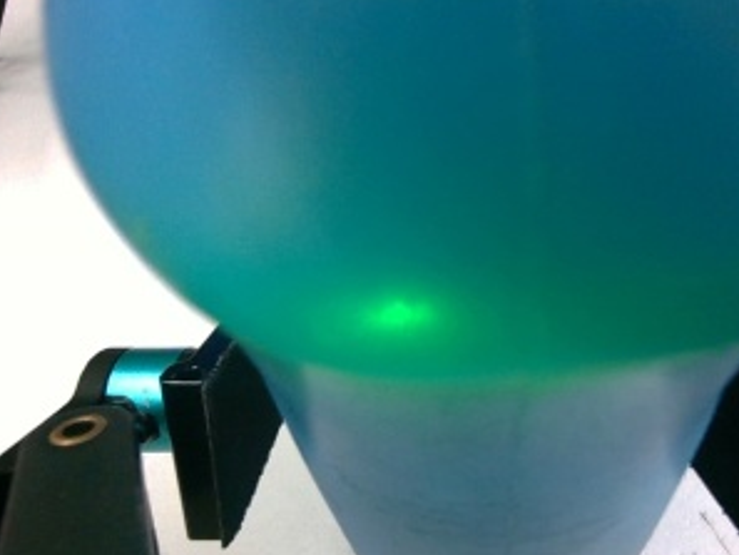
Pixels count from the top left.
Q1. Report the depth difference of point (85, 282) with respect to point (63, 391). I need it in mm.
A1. 36

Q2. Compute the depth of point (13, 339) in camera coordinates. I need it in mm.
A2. 234

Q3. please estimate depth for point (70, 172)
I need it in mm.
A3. 304

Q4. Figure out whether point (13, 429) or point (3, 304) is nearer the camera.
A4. point (13, 429)

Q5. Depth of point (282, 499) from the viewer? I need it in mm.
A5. 173

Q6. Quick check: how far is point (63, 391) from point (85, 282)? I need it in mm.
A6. 56

